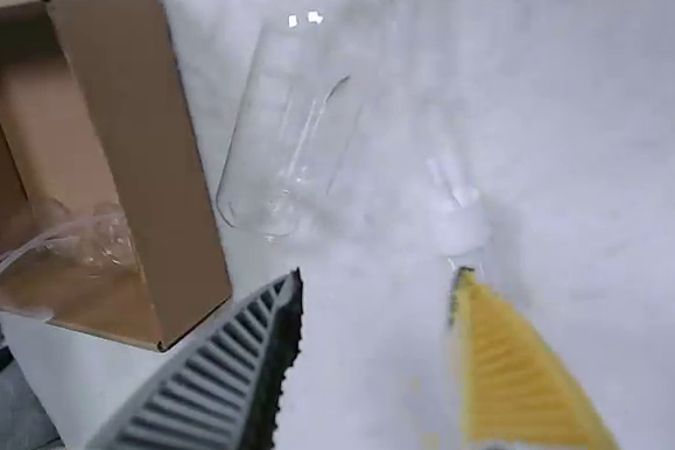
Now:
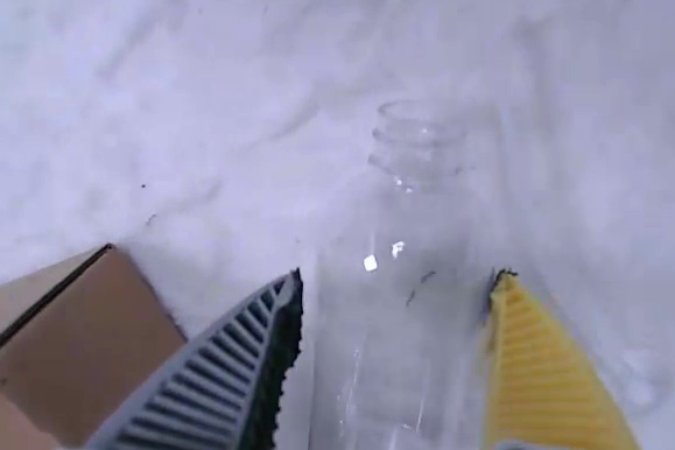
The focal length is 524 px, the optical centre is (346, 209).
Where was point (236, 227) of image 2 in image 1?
[232, 1]
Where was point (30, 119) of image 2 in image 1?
out of view
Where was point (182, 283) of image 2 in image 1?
[189, 36]
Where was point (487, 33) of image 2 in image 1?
out of view
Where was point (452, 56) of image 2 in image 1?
out of view
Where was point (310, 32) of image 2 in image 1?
out of view
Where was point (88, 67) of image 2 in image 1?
out of view
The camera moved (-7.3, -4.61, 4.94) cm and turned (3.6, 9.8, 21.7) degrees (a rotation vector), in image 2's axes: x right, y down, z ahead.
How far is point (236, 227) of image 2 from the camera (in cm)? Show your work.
Same point in image 1: (232, 1)
Lens distortion: small
Without the rotation = (232, 1) rotated by (-3.6, -9.8, -21.7) degrees = (71, 101)
Shift in x = 71 − 236 = -165 px
Pixels from centre = 71 − 346 = -275 px
Depth = (focal length × move right − pixels from centre × move ahead) ÷ shift = (524 × (-7.3) − (-275) × 4.94) ÷ (-165) = (-3825.2 − (-1358.5)) ÷ (-165) = -2466.7 ÷ (-165) = 14.9 cm
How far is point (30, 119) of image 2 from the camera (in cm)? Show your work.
Same point in image 1: out of view, so can't triangulate
Depth ≈ 14.7 cm
